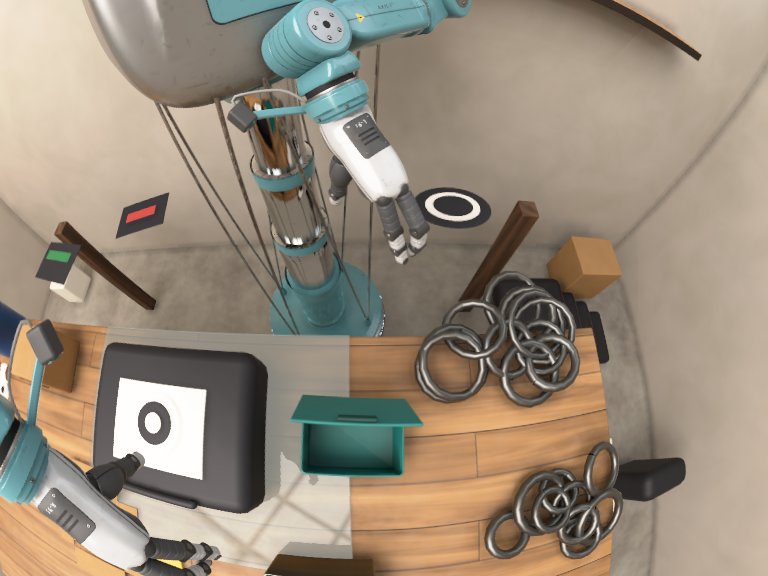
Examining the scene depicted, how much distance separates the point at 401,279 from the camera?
1.606 m

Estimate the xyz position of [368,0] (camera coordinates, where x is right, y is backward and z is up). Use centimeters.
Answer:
(-1.6, -24.5, 30.2)

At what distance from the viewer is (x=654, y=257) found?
4.472ft

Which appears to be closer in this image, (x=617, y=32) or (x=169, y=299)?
(x=617, y=32)

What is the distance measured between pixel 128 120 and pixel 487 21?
126.6 cm

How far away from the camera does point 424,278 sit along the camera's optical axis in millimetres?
1614

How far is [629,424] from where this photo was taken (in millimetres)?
1295

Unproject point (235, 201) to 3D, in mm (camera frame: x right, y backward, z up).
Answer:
(-677, -1335, 395)

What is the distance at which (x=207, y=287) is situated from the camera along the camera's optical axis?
1533 mm

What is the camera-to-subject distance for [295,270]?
0.826 m

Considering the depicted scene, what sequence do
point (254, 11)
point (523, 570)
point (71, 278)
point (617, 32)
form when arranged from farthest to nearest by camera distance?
point (71, 278), point (617, 32), point (523, 570), point (254, 11)

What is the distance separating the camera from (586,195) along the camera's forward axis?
1.317 meters

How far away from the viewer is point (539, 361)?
23.64 inches

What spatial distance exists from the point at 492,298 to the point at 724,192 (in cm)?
132.4

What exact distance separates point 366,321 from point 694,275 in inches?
63.36

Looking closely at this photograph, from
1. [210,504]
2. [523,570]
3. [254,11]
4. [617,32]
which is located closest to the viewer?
[254,11]

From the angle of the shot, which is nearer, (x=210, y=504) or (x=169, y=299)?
(x=210, y=504)

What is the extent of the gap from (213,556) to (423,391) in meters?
0.449

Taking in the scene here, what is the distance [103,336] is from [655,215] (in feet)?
7.854

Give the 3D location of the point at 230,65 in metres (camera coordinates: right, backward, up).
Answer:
(-0.152, -0.242, 0.221)

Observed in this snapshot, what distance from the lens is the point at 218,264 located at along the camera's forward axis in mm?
1594

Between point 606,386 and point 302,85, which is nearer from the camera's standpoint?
point 302,85

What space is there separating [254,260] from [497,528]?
157.8cm
